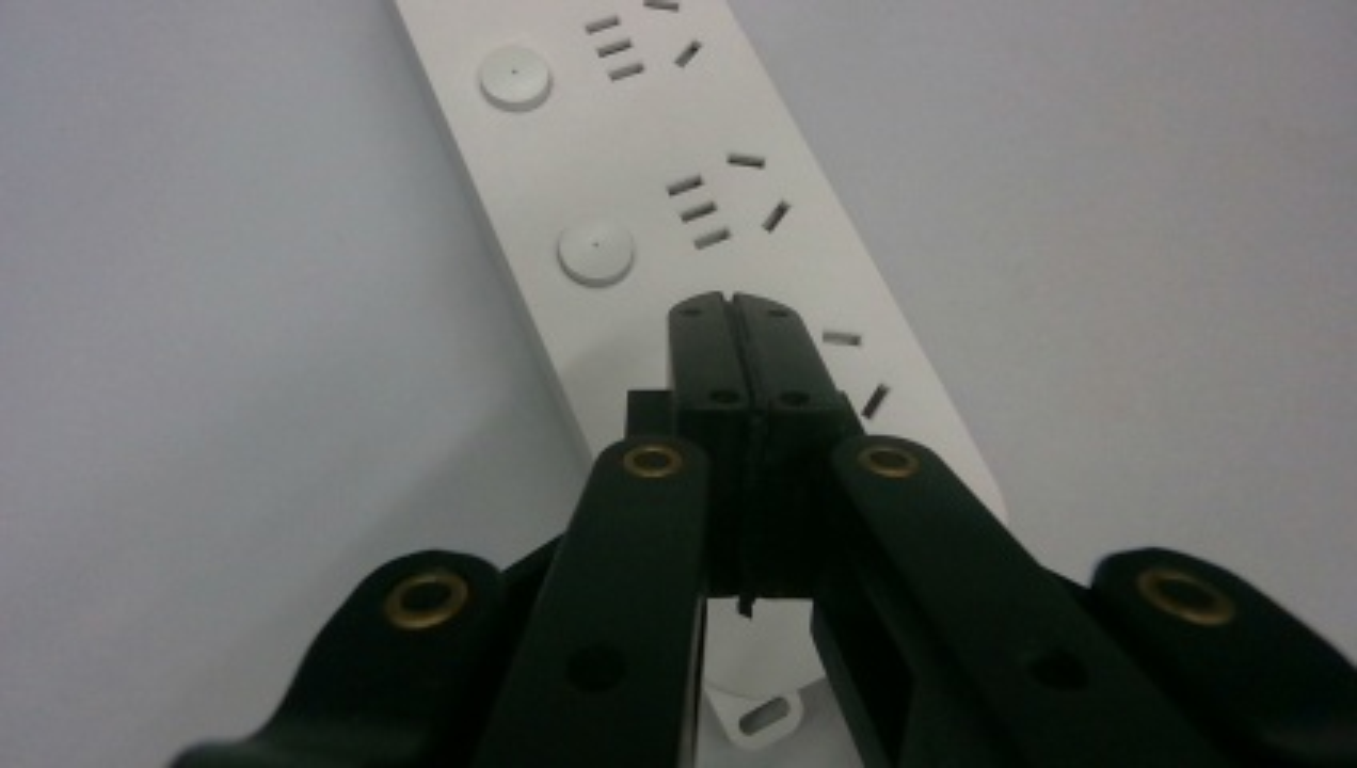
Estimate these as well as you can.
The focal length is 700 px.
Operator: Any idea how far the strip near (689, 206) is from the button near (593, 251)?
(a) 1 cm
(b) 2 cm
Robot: b
